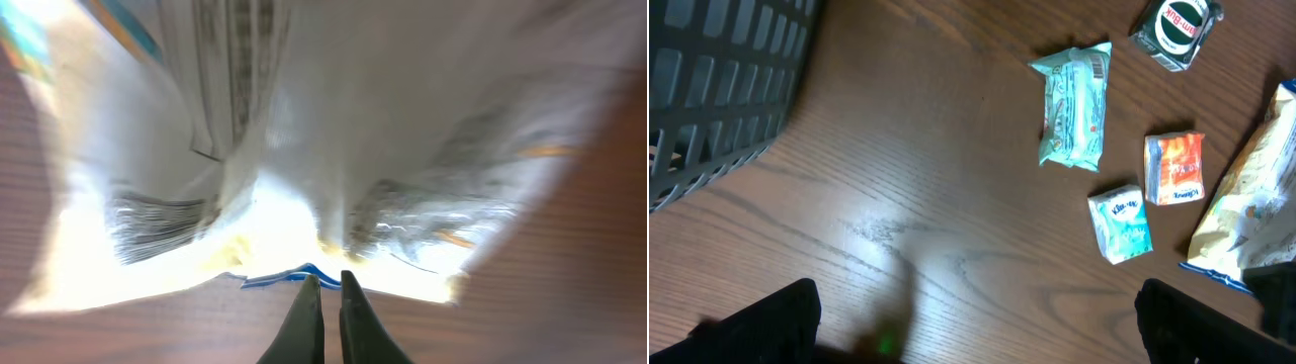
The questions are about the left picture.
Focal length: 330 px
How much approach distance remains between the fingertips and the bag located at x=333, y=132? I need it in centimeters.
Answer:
~2.8 cm
